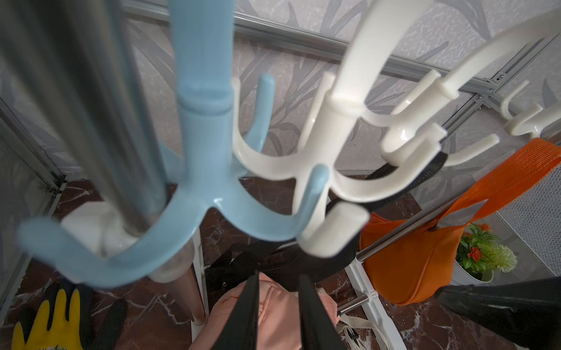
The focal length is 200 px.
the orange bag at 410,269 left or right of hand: right
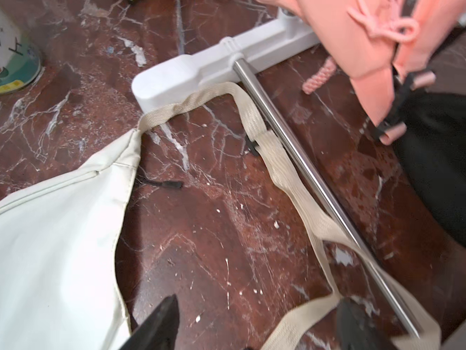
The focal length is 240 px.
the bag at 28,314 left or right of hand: left
